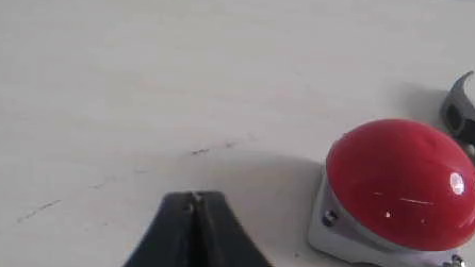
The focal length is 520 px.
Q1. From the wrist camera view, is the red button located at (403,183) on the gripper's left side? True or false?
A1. false

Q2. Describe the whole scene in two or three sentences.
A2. A pale, flat surface with some dark scuff marks fills most of the view. On the right is a glossy red dome on a light-coloured base, with part of a dark and metallic object behind it at the edge. Dark, blurry gripper fingers poke in from the bottom of the photo.

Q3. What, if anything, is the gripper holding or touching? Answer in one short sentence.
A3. The gripper does not appear to be holding or touching anything.

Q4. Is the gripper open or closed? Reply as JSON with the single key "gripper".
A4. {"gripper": "closed"}

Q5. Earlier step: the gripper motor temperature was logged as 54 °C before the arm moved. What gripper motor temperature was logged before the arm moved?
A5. 54 °C

